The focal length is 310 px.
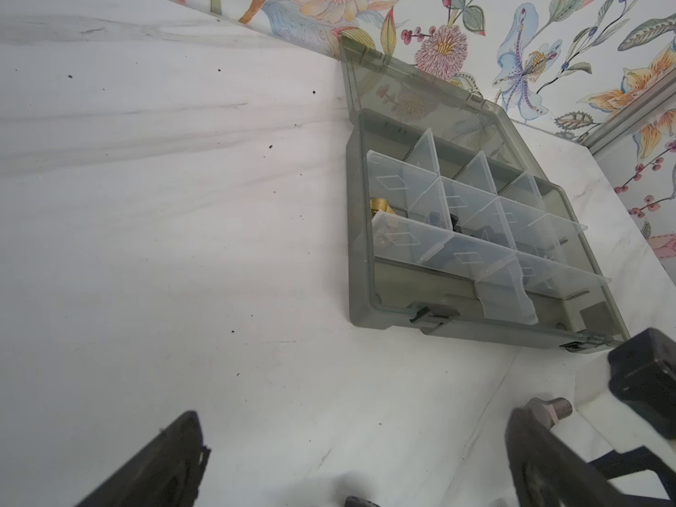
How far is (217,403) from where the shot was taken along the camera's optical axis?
18.8cm

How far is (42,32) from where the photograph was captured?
0.263 meters

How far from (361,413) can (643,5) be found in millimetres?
698

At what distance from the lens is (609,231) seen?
1.604 feet

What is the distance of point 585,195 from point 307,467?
1.964ft

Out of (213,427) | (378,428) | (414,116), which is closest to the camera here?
(213,427)

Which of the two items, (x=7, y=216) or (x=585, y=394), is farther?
(x=7, y=216)

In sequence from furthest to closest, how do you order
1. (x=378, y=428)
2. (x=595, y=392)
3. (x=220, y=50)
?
1. (x=220, y=50)
2. (x=378, y=428)
3. (x=595, y=392)

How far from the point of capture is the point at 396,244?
25.8 cm

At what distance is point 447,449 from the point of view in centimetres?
22.4

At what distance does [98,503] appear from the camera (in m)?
0.066

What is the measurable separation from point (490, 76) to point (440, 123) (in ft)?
0.590

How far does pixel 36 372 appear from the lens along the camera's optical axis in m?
0.167

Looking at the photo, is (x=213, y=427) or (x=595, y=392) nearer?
(x=595, y=392)

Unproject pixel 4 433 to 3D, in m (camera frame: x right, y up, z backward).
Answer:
(-0.154, -0.078, -0.153)

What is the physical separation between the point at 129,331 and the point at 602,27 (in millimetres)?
732

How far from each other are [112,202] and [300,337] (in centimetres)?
15.3

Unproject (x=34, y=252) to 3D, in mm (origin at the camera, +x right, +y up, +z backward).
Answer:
(-175, 0, -190)

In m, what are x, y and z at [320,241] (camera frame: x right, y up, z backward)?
(-0.014, 0.010, -0.267)

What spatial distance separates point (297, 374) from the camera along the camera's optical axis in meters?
0.211

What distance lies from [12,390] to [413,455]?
22.8cm

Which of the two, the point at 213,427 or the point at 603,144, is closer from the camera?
the point at 213,427

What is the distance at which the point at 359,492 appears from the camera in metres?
0.192
